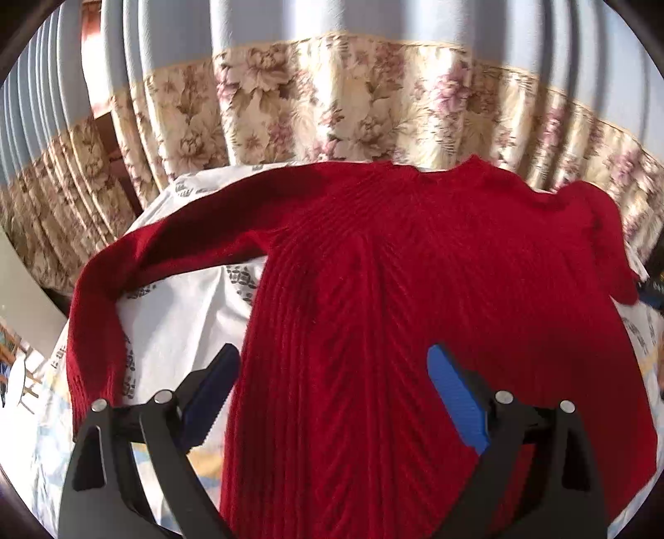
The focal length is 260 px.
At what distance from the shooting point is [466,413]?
0.070 metres

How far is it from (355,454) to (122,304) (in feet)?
0.873

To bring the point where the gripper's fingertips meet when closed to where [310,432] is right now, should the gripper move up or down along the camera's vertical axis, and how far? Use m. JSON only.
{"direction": "down", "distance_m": 0.061}

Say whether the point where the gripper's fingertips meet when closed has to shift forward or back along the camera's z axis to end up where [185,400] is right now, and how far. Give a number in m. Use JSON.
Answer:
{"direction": "back", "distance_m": 0.063}

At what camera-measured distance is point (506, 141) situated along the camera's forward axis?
44.1 cm

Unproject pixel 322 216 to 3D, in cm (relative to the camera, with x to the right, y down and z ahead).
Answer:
(-1.1, -6.0, 26.9)

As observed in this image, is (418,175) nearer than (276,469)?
No

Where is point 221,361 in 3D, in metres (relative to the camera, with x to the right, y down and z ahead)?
(-0.046, 0.037, 0.094)

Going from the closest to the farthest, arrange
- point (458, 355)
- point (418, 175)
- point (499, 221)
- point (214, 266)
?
1. point (458, 355)
2. point (214, 266)
3. point (499, 221)
4. point (418, 175)

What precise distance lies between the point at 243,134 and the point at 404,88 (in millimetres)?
395

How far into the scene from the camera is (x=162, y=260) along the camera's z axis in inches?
8.84

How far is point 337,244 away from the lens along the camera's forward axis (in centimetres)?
23.6

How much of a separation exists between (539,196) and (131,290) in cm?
57.2

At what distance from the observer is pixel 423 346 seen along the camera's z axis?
167 mm

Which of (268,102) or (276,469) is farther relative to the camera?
(268,102)

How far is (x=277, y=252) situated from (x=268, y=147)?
48.7 centimetres

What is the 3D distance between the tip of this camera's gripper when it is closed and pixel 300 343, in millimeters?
48

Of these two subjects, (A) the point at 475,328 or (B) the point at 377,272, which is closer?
(A) the point at 475,328

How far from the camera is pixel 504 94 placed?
384mm

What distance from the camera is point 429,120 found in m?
0.450

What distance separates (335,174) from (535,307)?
298 millimetres

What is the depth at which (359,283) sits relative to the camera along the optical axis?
205 mm

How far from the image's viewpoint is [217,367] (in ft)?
0.295

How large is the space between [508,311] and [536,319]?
3.3 cm

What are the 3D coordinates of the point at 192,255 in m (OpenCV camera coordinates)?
(-0.145, -0.018, 0.236)

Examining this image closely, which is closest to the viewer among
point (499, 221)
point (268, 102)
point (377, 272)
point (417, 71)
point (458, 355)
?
point (458, 355)

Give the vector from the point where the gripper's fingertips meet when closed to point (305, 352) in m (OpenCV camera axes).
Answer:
(-0.018, 0.019, 0.036)
